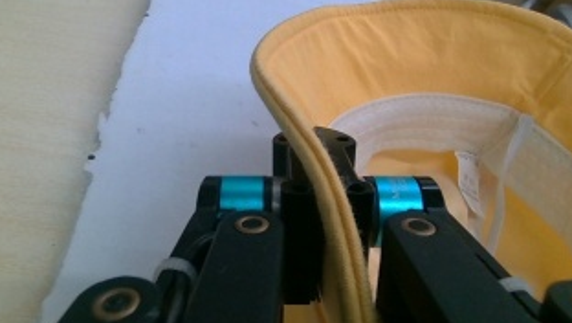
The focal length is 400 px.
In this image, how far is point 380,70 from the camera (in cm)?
18.8

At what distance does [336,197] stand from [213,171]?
12.0 cm

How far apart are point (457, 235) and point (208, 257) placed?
0.140 ft

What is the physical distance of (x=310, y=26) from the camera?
0.161 metres

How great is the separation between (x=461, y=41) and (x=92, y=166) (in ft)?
0.591

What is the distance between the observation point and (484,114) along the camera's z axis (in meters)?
0.205

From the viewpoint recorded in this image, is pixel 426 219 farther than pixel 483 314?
Yes

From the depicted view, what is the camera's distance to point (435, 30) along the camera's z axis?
0.186 metres

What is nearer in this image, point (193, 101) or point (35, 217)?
point (35, 217)

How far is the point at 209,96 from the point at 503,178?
0.164 meters

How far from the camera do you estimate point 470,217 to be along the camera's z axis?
0.209 m

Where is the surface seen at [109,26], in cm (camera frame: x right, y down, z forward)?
(-12.1, -9.2, 26.4)

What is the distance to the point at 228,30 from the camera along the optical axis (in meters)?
0.277

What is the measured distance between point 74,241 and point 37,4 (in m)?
0.191

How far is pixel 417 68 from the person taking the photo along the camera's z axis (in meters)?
0.192

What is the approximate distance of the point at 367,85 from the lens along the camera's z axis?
187 millimetres

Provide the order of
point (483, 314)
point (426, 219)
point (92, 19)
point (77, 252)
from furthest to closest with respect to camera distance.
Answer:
point (92, 19) → point (77, 252) → point (426, 219) → point (483, 314)

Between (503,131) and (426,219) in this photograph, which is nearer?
(426,219)

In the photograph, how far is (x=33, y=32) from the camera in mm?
238

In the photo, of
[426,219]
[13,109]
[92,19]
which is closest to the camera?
[426,219]

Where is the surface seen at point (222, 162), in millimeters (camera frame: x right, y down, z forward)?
(-32, 0, 197)

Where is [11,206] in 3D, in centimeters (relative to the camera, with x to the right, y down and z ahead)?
(-11.6, 1.9, 16.4)

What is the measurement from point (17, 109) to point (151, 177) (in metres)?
0.085
